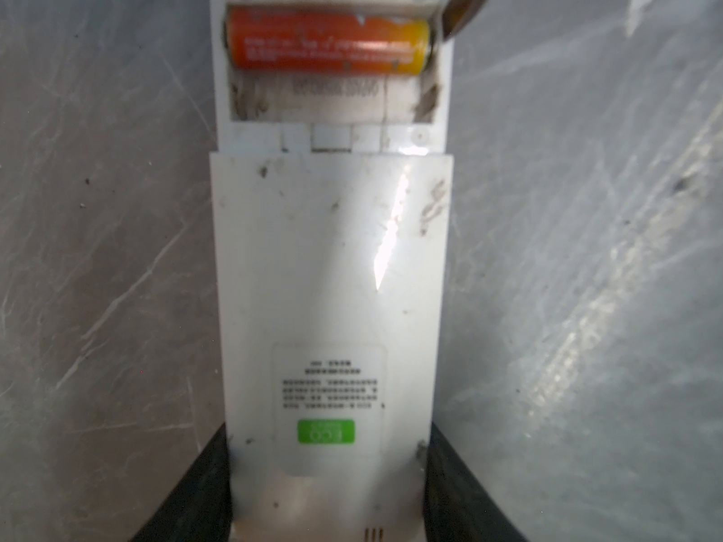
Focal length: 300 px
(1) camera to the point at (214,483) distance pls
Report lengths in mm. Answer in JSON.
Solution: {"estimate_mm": 70}
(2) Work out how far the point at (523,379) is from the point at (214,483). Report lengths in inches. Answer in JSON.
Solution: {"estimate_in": 3.3}
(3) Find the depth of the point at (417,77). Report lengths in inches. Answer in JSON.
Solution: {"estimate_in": 2.8}
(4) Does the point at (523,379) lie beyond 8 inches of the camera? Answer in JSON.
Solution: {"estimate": false}
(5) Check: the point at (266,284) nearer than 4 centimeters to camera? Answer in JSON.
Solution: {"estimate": false}
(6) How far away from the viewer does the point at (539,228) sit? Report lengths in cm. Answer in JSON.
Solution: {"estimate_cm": 8.1}
